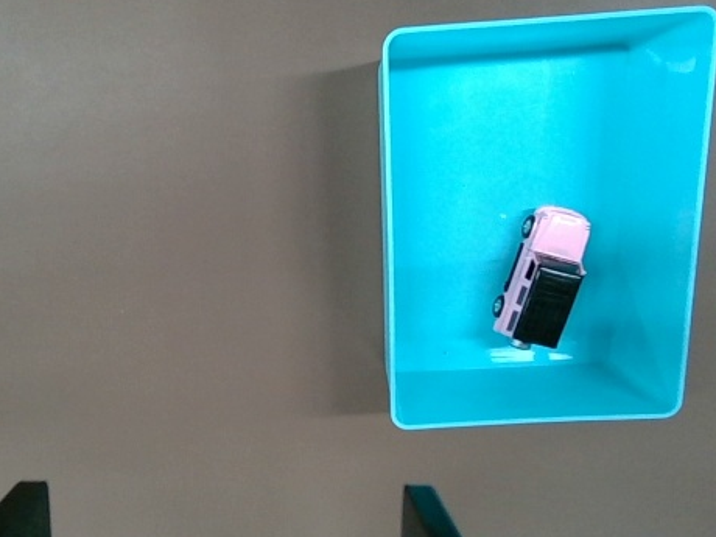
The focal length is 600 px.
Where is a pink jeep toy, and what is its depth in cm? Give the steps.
Location: (533, 308)
Edge pixels: (518, 346), (567, 209)
Apparent size = sqrt((567 - 518)^2 + (346 - 209)^2) = 145 px
Real size ≈ 12.0 cm
Distance = focal length * real size / apparent size = 600 * 12.0 / 145 = 49.7 cm
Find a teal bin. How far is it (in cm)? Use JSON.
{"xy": [581, 112], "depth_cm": 49.3}
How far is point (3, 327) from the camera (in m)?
0.57
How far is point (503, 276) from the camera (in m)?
0.53
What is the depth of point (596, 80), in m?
0.48
